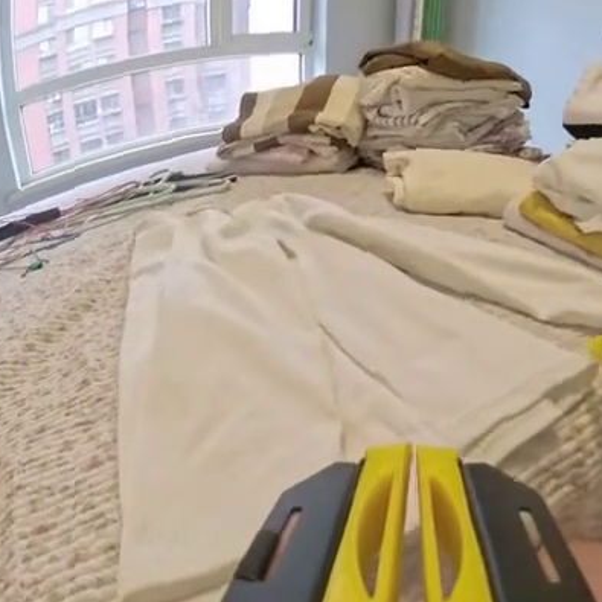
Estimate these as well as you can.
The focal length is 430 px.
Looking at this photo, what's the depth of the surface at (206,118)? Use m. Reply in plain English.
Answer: The distance between the lens and the surface at (206,118) is 2.645 metres.
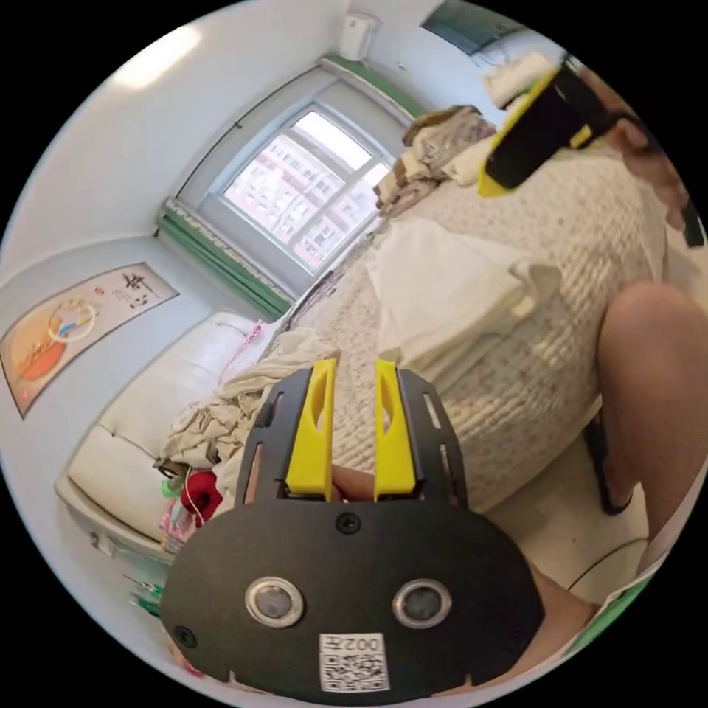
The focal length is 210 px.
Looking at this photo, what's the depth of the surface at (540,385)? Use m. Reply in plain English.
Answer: The distance between the lens and the surface at (540,385) is 0.127 metres.
